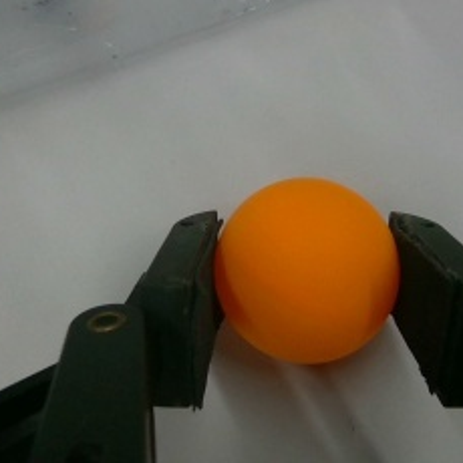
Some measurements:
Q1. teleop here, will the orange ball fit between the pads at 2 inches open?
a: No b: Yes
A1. b

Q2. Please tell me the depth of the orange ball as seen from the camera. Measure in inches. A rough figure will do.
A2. 3 inches

